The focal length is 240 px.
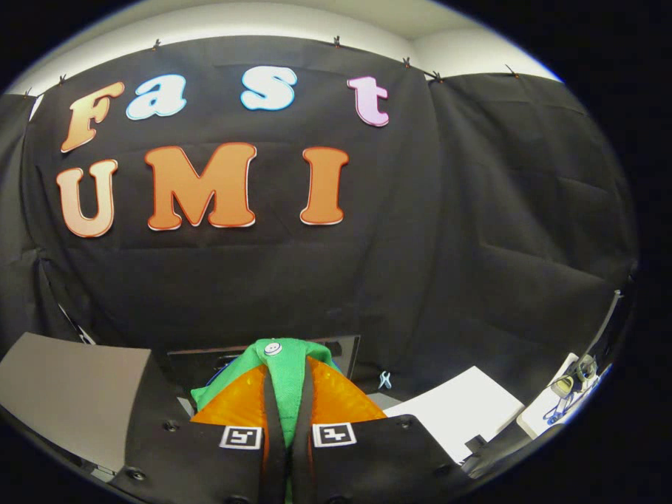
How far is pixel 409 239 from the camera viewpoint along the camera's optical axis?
1076 millimetres

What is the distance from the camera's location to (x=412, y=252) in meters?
1.10

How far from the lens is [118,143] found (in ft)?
1.76

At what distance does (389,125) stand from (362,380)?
1.54 m

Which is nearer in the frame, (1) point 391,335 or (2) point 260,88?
(2) point 260,88

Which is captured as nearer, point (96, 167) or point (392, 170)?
point (96, 167)

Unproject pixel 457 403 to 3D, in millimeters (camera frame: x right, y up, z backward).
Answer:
(415, -514, -538)

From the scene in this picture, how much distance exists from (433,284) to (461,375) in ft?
1.70

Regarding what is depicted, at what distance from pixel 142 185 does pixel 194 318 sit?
2.134 ft

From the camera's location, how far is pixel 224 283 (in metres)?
0.84

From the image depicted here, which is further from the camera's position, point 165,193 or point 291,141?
point 291,141

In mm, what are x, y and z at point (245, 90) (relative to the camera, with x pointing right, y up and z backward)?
(-300, 727, -684)

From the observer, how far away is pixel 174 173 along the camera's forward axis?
673 millimetres

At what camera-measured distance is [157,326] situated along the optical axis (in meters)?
0.78

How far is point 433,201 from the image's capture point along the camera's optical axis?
1060 millimetres

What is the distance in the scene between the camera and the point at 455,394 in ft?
1.92

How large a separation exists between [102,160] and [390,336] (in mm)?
1614
